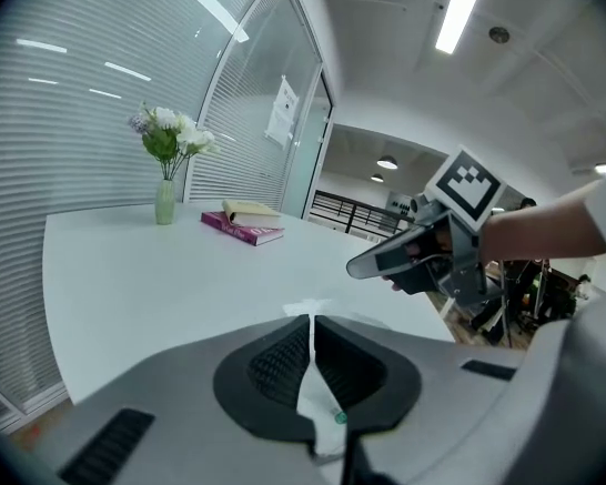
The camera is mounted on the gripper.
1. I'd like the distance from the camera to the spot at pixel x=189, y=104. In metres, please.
0.51
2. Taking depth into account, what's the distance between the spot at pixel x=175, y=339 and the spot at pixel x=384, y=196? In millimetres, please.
4105
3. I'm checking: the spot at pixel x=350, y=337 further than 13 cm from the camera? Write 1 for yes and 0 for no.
0
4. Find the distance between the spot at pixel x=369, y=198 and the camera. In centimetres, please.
365
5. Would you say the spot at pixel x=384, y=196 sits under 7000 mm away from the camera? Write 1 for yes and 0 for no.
1
